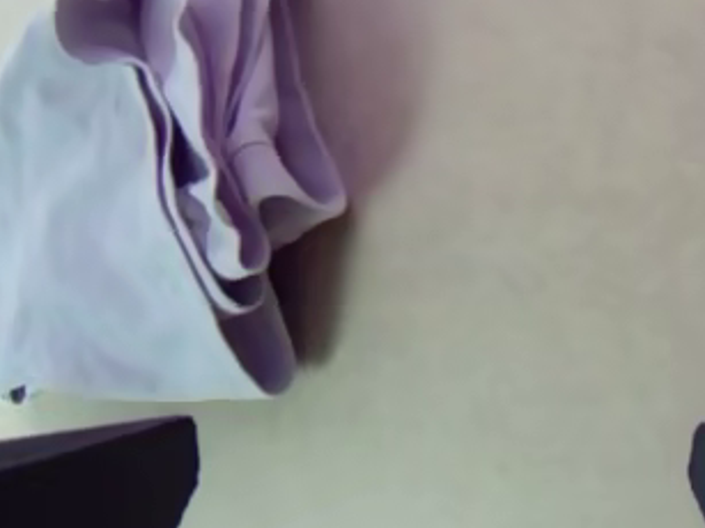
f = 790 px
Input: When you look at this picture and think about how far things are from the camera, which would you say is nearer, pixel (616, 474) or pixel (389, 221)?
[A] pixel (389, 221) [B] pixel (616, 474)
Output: B
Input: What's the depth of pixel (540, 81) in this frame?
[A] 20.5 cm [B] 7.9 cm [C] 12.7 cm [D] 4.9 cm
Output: A
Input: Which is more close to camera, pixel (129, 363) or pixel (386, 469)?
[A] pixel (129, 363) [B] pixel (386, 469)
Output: B
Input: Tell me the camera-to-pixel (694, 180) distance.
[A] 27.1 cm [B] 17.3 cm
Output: B
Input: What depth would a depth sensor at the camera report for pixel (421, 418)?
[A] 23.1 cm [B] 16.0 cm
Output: A
